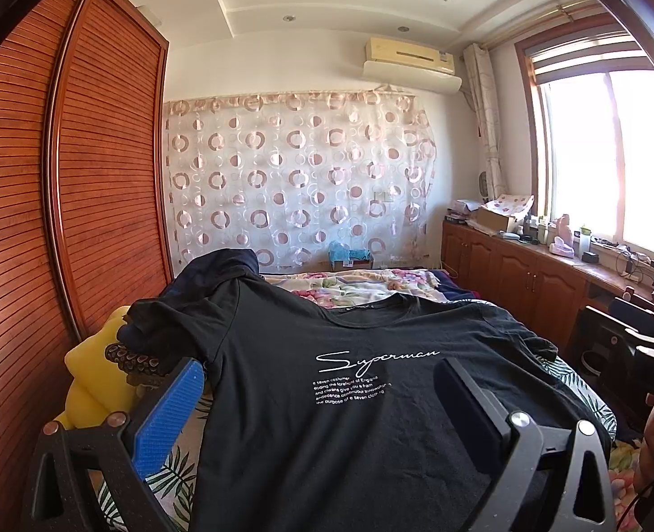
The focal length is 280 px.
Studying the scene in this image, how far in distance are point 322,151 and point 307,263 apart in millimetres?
919

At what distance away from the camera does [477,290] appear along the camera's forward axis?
1.90 m

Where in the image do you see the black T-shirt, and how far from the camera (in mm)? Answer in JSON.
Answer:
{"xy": [347, 410], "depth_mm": 301}

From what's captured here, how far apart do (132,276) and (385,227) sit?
6.239ft

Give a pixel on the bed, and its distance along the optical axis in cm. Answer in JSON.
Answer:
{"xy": [356, 288], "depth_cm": 137.7}

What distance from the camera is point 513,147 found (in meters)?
1.75

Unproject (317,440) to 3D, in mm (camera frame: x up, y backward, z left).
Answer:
(-187, -256, 9)

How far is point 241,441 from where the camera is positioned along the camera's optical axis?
250mm

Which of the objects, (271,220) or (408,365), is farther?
(271,220)

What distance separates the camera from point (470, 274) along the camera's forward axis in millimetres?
1973

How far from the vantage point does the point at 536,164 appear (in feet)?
5.11

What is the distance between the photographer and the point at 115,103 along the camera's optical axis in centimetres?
67.1

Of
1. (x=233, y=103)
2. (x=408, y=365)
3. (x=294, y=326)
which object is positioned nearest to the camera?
(x=408, y=365)

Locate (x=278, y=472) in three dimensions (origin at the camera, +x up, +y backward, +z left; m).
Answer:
(-0.201, -0.212, 0.046)

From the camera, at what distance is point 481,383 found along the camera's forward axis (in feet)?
1.07

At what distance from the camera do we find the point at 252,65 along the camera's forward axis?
5.970ft

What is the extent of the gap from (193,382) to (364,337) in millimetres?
391

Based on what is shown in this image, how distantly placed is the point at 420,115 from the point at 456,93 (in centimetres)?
50.5

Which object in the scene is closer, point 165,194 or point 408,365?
point 408,365
